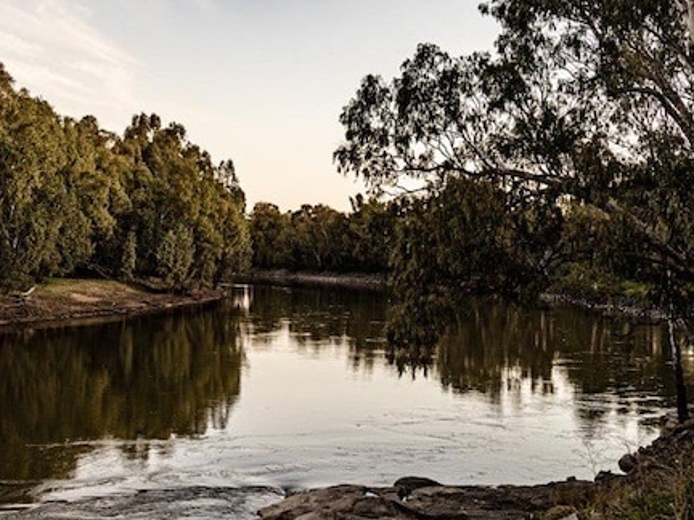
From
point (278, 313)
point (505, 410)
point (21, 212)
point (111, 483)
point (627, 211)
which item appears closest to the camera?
point (627, 211)

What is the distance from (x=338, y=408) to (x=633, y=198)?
16.4m

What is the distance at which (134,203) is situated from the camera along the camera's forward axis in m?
75.6

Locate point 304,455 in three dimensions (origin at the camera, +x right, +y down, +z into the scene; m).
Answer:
(-1.33, 5.82, 24.37)

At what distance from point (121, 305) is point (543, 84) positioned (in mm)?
53758

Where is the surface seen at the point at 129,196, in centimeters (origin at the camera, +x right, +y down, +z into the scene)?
(-2104, -612, 7557)

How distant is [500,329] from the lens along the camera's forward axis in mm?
56069

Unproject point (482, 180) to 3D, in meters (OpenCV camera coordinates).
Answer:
(2.94, -1.76, 17.86)

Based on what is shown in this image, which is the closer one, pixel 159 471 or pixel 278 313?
pixel 159 471

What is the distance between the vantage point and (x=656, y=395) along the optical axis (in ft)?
104

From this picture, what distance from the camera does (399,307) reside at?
18360 mm

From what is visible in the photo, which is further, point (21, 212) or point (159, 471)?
point (21, 212)

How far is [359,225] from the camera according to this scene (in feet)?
70.3

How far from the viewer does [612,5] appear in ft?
59.7

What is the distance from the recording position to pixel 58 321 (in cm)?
5690

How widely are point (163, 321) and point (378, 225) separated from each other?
43.2 m

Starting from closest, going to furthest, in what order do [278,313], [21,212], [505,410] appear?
1. [505,410]
2. [21,212]
3. [278,313]

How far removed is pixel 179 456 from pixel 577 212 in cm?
1351

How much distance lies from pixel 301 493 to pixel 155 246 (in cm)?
6087

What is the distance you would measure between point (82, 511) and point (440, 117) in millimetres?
12008

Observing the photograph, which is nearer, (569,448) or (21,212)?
(569,448)

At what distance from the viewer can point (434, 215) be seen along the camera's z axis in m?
17.7

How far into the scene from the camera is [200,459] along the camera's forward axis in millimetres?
23299
